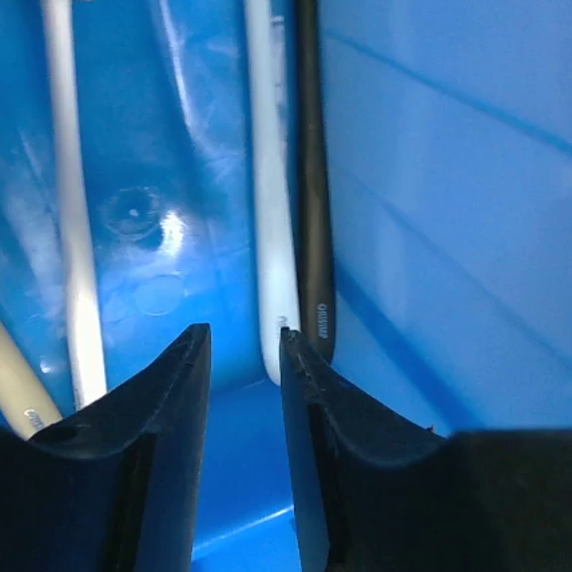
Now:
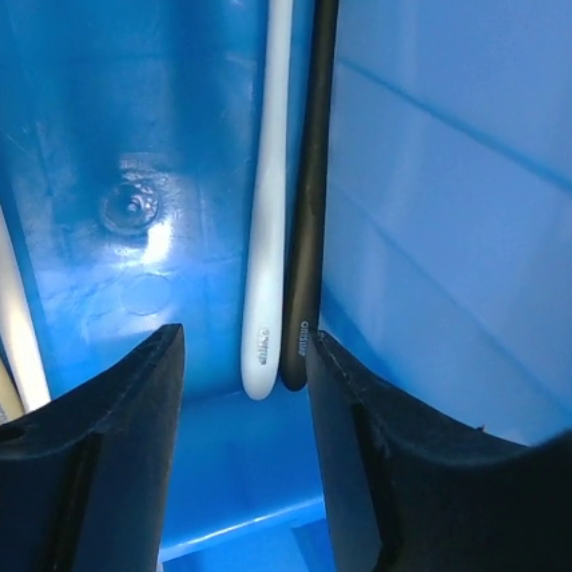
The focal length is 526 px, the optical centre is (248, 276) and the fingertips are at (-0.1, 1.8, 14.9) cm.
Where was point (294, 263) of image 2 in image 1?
[304, 248]
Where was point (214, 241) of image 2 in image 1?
[221, 235]
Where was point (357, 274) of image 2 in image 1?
[373, 255]
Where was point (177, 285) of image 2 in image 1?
[190, 283]
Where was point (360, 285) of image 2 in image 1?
[377, 265]
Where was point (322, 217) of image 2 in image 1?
[326, 199]
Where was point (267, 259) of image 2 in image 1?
[275, 247]
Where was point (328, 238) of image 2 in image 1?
[337, 220]
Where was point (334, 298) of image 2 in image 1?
[353, 280]
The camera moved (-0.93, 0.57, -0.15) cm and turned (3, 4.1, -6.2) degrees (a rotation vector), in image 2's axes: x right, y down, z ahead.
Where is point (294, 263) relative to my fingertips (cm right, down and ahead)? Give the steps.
Same point in image 1: (304, 248)
Lens distortion: small
Corrected for the turn = (304, 248) rotated by (-3, -4.1, 6.2) degrees = (267, 280)
Parallax in x = 267 - 294 = -27 px
Pixels from centre = 267 - 248 = 19 px
Depth = (focal length * move right - pixels from centre * move ahead) / parallax = (526 * (-0.93) - 19 * (-0.15)) / (-27) = (-489.18 - (-2.85)) / (-27) = -486.33 / (-27) = 18.0 cm
Right of the camera = (x - centre x) * depth / focal length = (294 - 248) * 18.0 / 526 = 1.6 cm
Down from the camera = (y - centre y) * depth / focal length = (263 - 276) * 18.0 / 526 = -0.4 cm
Offset = (right, down, depth) - fingertips = (1.6, -0.4, 18.0) - (-0.1, 1.8, 14.9) = (1.7, -2.2, 3.1) cm
Between the fingers? no
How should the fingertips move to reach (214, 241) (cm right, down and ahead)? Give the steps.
Same point in image 1: (221, 235)
Lens distortion: small
Corrected for the turn = (221, 235) rotated by (-3, -4.1, 6.2) degrees = (186, 258)
Parallax in x = 186 - 214 = -28 px
Pixels from centre = 186 - 248 = -62 px
Depth = (focal length * move right - pixels from centre * move ahead) / parallax = (526 * (-0.93) - (-62) * (-0.15)) / (-28) = (-489.18 - 9.3) / (-28) = -498.48 / (-28) = 17.8 cm
Right of the camera = (x - centre x) * depth / focal length = (214 - 248) * 17.8 / 526 = -1.2 cm
Down from the camera = (y - centre y) * depth / focal length = (241 - 276) * 17.8 / 526 = -1.2 cm
Offset = (right, down, depth) - fingertips = (-1.2, -1.2, 17.8) - (-0.1, 1.8, 14.9) = (-1.1, -3.0, 2.9) cm
Between the fingers? no
